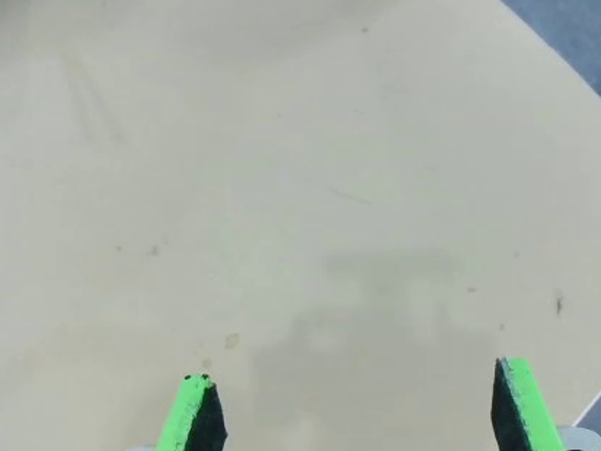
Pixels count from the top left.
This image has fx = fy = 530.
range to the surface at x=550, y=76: 34.8 centimetres
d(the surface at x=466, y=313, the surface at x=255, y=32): 24.2 centimetres
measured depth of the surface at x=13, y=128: 35.3 centimetres
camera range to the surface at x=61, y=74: 35.6 centimetres
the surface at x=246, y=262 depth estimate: 34.1 centimetres
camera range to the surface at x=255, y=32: 35.5 centimetres
